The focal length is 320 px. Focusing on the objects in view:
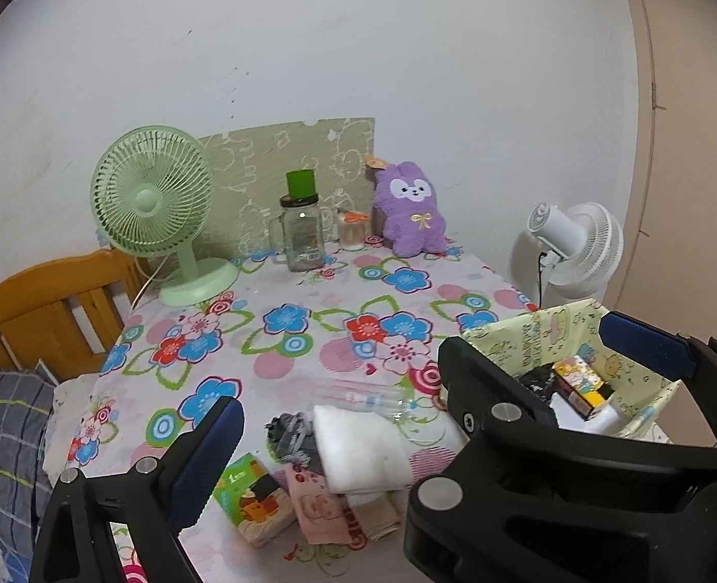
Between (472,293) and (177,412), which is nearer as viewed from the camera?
(177,412)

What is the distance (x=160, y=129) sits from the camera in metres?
0.350

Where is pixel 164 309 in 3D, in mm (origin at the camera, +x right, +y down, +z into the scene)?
(-361, 28, 510)

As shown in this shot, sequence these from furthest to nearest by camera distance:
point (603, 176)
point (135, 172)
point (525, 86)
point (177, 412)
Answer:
1. point (603, 176)
2. point (525, 86)
3. point (135, 172)
4. point (177, 412)

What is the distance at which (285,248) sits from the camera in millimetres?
576

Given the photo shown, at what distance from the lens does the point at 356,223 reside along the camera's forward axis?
627 mm

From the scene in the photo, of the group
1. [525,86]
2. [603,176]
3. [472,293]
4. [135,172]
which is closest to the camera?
[135,172]

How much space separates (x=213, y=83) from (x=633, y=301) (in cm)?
153.5

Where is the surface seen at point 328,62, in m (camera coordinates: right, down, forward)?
(-0.066, -0.485, 0.537)

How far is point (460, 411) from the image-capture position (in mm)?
77

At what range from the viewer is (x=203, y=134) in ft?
1.783

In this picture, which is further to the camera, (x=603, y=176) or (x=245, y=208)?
(x=603, y=176)

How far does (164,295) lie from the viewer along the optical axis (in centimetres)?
52.7

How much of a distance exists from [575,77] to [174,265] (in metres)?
1.262

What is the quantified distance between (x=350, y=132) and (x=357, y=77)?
130mm

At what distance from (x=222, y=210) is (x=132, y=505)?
2.218 feet

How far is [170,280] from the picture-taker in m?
0.560

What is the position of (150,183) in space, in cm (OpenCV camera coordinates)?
(-30.2, -16.0, 36.7)

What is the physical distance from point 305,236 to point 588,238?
0.708 metres

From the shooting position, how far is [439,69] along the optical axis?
589mm

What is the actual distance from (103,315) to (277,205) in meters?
0.532

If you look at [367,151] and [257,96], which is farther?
[367,151]

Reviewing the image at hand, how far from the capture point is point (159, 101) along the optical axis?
47.4 cm
